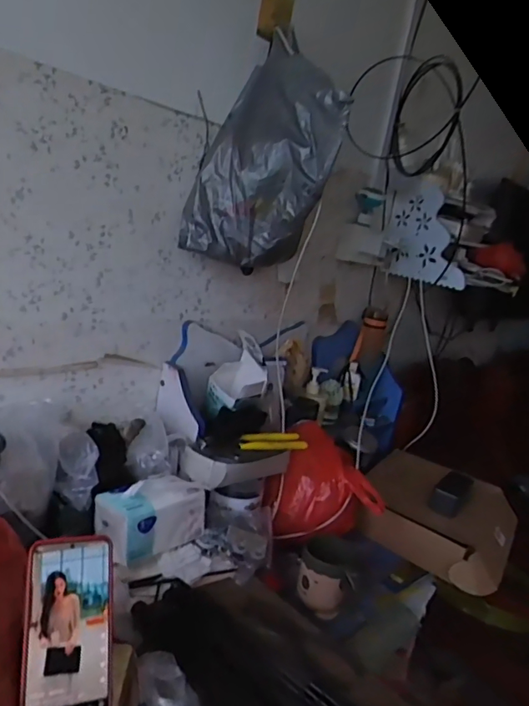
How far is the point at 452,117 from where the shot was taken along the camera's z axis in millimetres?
1055

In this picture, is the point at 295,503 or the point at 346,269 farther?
the point at 346,269

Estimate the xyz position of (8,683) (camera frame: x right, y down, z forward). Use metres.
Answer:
(-0.225, 0.291, 0.457)

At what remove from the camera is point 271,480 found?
978mm

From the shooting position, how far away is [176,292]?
3.179ft

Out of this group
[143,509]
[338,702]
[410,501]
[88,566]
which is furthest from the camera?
[410,501]

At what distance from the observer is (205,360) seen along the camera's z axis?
103.6 centimetres

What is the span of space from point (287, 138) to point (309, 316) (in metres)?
0.525

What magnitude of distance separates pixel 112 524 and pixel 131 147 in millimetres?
575

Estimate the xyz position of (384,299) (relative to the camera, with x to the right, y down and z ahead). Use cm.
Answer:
(32.1, -14.4, 139.0)

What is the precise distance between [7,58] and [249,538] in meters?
0.760

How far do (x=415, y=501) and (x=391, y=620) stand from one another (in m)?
0.241

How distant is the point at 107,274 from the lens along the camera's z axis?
849 millimetres

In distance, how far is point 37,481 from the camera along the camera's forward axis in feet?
2.443

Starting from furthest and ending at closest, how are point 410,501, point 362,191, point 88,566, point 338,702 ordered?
point 362,191 → point 410,501 → point 338,702 → point 88,566

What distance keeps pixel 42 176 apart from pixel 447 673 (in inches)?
56.01

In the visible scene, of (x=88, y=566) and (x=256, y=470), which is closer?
(x=88, y=566)

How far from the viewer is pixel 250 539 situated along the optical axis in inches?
32.86

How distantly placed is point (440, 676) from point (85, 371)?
1.167m

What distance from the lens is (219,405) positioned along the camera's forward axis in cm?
99.6

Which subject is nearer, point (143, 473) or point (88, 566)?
point (88, 566)

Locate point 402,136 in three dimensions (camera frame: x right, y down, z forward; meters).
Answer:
(0.332, -0.520, 1.247)

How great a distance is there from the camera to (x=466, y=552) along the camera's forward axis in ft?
3.129
